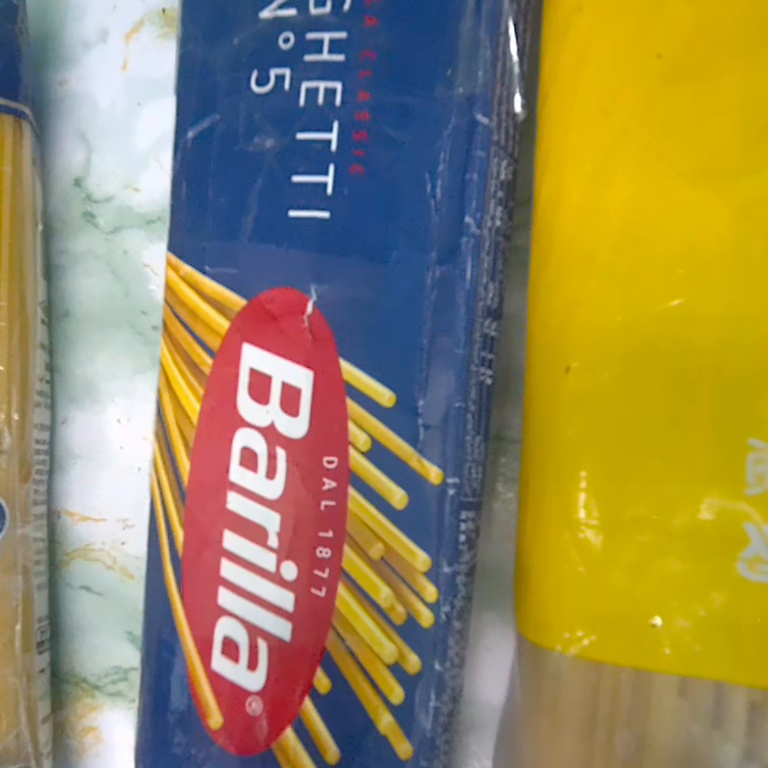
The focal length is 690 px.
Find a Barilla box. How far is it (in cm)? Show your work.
Pixel: (314, 496)
Endpoints: (154, 460), (481, 481)
Span in the image = √((481 - 154)² + (481 - 460)²) = 328 px
Physical span ≈ 6.6 cm
Depth = focal length · physical span / span in the image = 690 · 6.6 / 328 = 13.9 cm
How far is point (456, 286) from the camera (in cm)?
13.2
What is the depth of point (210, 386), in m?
0.14
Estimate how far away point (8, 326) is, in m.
0.18
